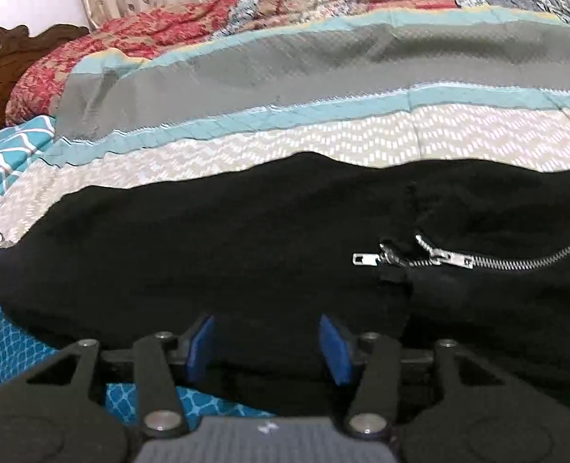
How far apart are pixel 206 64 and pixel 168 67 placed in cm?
11.3

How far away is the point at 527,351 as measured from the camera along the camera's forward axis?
0.123 metres

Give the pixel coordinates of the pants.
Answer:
(226, 237)

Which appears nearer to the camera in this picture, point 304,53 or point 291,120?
point 291,120

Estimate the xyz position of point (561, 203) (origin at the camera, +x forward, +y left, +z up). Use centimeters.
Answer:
(17.3, -18.0, 1.9)

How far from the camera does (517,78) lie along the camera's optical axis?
0.438m

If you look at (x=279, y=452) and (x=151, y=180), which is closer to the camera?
(x=279, y=452)

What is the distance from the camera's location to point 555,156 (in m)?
0.270

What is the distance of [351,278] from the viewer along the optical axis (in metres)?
0.213

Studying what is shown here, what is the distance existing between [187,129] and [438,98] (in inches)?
15.94

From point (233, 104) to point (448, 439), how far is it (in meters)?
0.636

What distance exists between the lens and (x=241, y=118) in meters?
0.545

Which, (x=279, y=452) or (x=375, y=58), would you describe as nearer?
(x=279, y=452)

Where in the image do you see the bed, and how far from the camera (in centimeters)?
[365, 139], 39.4 centimeters

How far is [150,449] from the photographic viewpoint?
46mm

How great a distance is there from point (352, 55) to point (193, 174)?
398mm

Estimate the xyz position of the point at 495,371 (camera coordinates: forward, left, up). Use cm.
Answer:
(7.1, -5.3, -3.5)

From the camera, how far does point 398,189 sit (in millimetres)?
271

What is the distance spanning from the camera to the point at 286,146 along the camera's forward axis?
1.399ft
